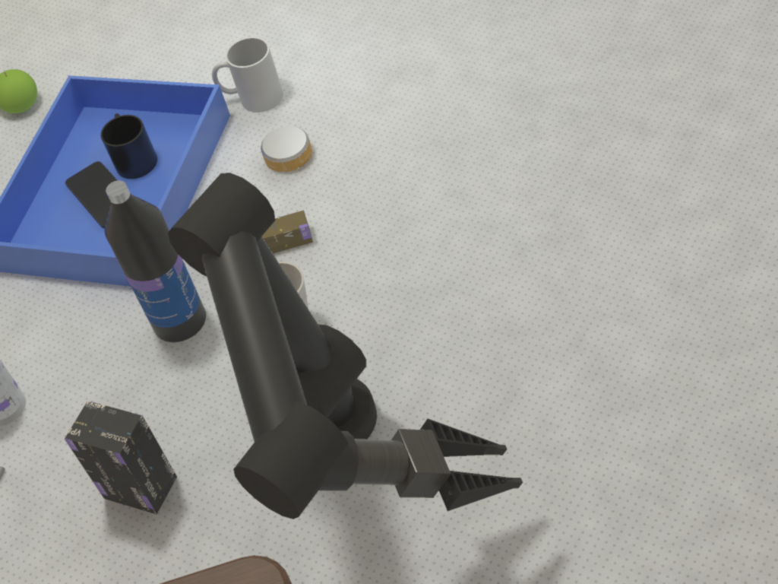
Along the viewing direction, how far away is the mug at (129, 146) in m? 2.30
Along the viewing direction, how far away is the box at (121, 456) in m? 1.80
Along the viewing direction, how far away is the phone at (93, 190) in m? 2.34
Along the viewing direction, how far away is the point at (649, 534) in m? 1.77
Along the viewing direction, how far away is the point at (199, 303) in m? 2.10
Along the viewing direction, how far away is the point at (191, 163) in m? 2.29
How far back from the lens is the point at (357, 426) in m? 1.92
